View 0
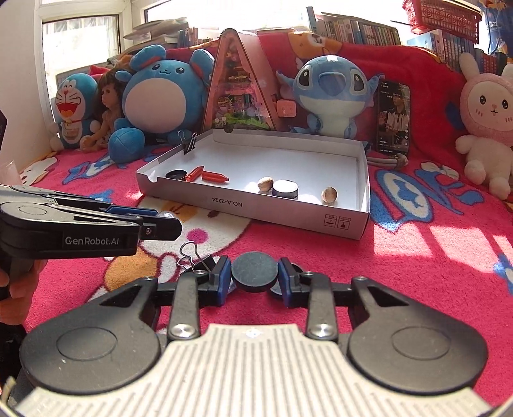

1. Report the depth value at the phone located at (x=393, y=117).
about 419 millimetres
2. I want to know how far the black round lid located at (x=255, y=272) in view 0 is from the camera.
about 134 millimetres
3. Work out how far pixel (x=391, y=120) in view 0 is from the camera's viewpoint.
about 421 millimetres
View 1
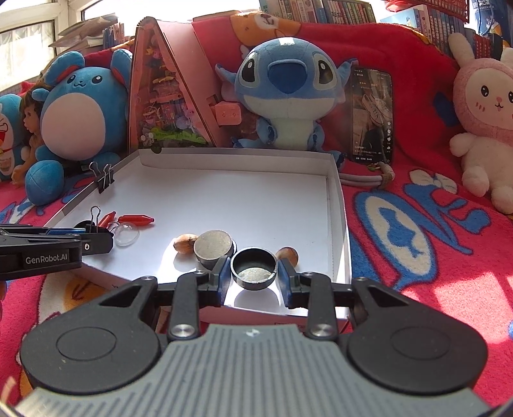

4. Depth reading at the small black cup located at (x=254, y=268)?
about 154 millimetres
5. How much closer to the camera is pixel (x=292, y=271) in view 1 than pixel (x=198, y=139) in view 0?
334 millimetres
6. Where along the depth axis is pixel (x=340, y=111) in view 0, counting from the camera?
about 391 millimetres
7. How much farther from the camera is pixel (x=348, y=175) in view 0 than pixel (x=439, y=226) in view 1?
131 millimetres
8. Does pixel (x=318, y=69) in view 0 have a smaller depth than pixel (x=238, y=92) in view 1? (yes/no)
no
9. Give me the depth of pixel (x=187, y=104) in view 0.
about 466 millimetres
